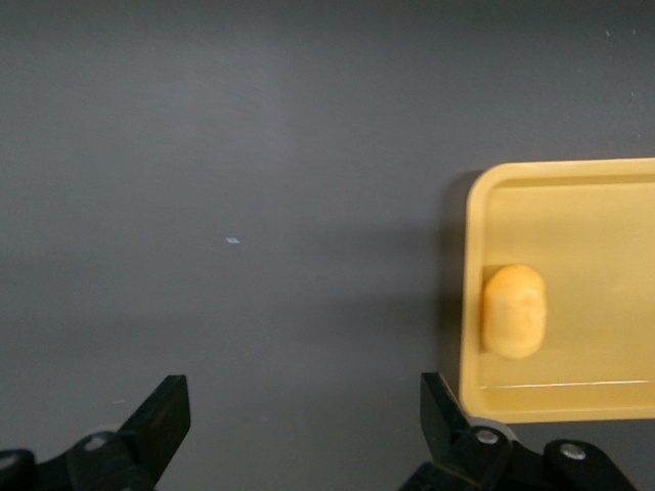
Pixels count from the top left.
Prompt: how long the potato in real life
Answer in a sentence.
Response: The longest measurement of the potato is around 86 mm.

